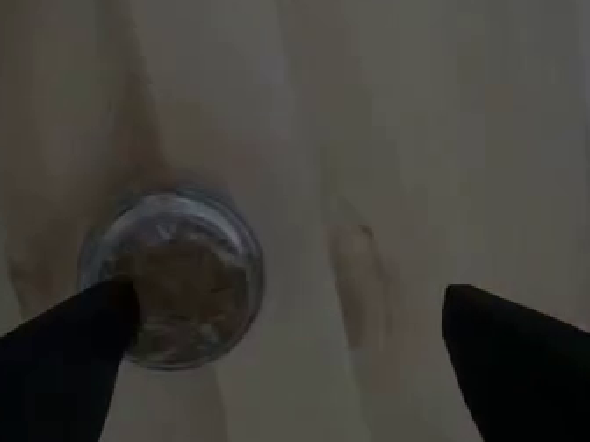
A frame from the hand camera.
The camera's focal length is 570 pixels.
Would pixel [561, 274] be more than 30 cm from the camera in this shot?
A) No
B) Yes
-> A
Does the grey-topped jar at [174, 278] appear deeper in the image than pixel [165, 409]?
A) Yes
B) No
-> B
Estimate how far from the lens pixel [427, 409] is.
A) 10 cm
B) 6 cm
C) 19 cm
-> C
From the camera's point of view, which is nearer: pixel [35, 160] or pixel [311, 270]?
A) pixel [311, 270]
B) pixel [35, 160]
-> B
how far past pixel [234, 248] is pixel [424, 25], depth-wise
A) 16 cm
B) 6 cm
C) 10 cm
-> B
